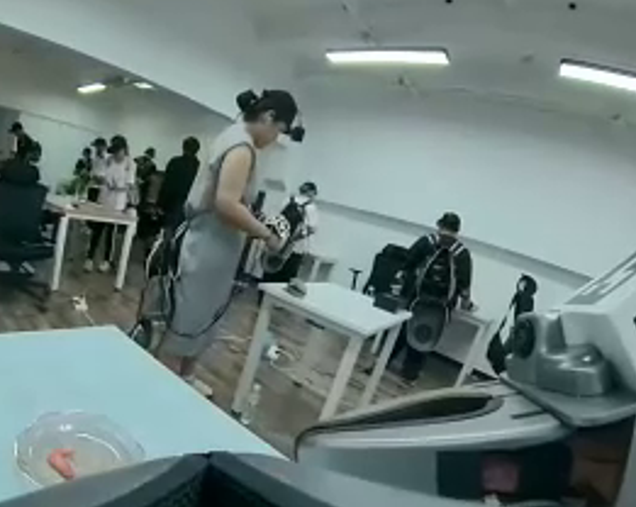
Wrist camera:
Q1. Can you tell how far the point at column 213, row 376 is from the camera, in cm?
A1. 217 cm

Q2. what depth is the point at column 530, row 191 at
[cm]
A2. 406 cm

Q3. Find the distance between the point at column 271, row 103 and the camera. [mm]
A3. 1524 mm

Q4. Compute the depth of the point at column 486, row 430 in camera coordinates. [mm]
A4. 127 mm

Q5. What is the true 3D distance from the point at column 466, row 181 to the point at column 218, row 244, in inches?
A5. 145 in

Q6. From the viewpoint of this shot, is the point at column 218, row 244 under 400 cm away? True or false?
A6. true

